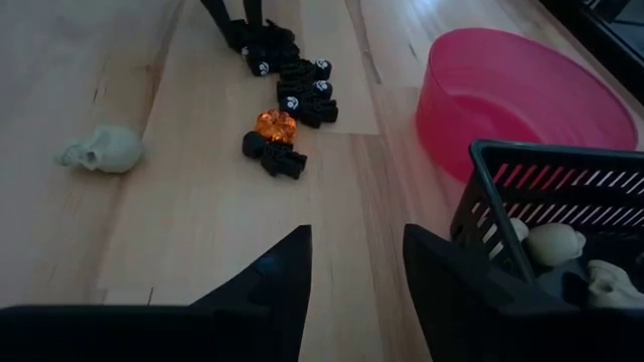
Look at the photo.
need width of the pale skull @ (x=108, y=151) About 2.0 centimetres.
